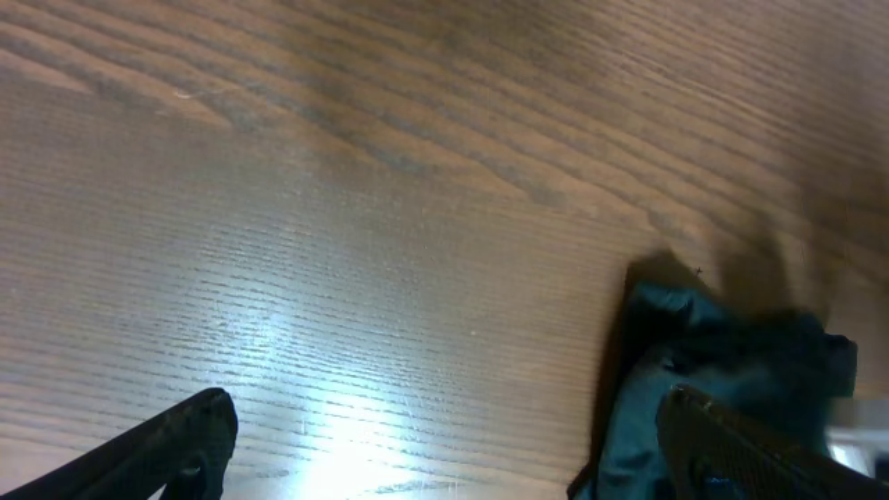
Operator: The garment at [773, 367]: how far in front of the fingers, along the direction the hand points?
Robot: about 140mm
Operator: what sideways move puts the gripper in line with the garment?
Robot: 196mm to the right
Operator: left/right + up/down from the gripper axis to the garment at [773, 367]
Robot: 196mm to the right, then 108mm down
